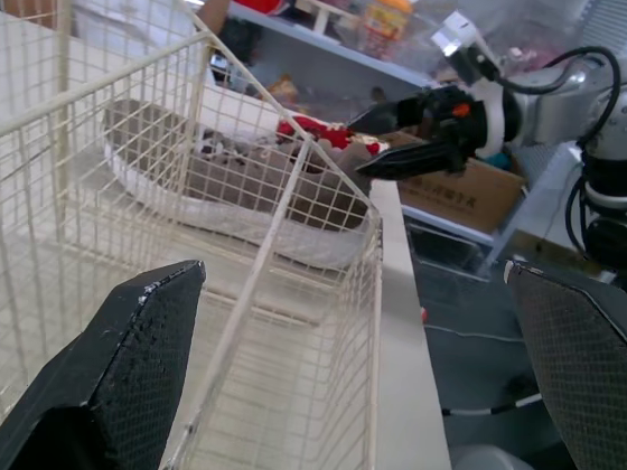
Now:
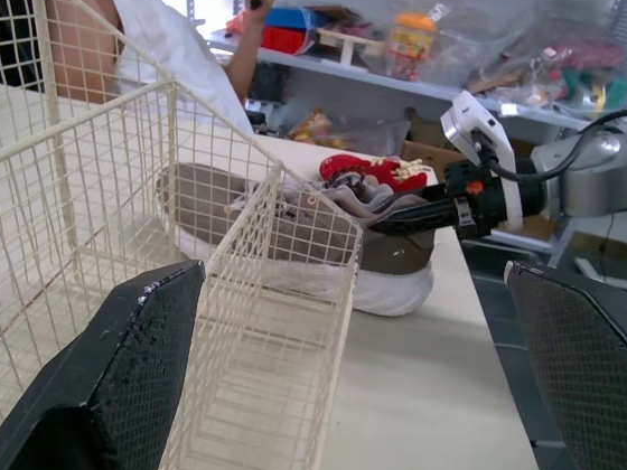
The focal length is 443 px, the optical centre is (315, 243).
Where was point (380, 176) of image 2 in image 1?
[334, 140]
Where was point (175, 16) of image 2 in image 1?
out of view
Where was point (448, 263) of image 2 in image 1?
[390, 235]
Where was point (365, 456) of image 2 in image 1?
[283, 399]
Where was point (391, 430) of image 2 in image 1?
[311, 379]
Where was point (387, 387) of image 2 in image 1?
[314, 340]
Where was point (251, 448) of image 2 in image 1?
hidden
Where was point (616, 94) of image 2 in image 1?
hidden
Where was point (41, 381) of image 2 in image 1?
on the gripper
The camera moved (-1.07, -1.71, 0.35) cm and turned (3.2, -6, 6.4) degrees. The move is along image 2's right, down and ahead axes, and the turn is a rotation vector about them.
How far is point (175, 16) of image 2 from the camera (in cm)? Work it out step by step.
Match in image 1: out of view, so can't triangulate
Estimated depth ~ 99.6 cm
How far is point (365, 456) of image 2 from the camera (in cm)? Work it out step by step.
Match in image 1: (283, 399)
Lens distortion: small
Corrected for the turn = (283, 399) rotated by (-3.2, 6, -6.4) degrees = (349, 427)
Shift in y = 427 - 456 = -29 px
Pixels from centre = 427 - 243 = 184 px
Depth = (focal length * move down - pixels from centre * move ahead) / shift = (443 * (-1.71) - 184 * 0.35) / (-29) = (-757.53 - 64.4) / (-29) = -821.93 / (-29) = 28.3 cm
